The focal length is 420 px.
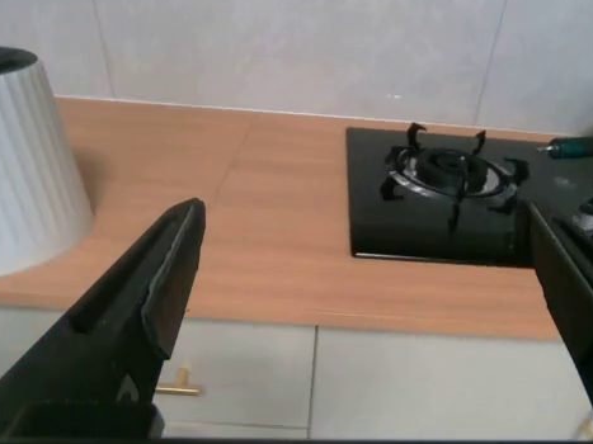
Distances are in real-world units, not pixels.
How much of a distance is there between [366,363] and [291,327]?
11.1 cm

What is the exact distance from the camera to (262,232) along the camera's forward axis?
521 millimetres

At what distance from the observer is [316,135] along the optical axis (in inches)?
30.29

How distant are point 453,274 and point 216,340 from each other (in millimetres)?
283

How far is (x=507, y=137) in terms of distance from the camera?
859mm

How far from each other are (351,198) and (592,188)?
0.43 m

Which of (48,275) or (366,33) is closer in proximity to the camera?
(48,275)

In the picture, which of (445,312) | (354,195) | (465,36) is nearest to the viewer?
(445,312)

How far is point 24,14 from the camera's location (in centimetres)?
85.5

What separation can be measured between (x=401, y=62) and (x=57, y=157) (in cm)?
65.9

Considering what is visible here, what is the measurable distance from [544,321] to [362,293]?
0.639 feet

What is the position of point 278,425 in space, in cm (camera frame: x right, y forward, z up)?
(-2.5, 60.8, -29.7)

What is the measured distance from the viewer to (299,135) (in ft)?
2.51

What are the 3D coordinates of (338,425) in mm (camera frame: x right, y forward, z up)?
(61, 599, -296)

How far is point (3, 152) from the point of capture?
41.5 centimetres

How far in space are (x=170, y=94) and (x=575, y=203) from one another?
812 millimetres

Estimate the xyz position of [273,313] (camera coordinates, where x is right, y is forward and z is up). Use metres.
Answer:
(-0.023, 0.431, -0.095)

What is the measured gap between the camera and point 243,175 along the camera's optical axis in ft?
2.09

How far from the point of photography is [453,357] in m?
0.48

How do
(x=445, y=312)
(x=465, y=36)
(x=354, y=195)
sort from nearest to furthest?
(x=445, y=312) < (x=354, y=195) < (x=465, y=36)

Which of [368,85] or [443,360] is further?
[368,85]

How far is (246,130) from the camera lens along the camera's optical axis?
0.78 meters

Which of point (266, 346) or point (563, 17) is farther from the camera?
point (563, 17)
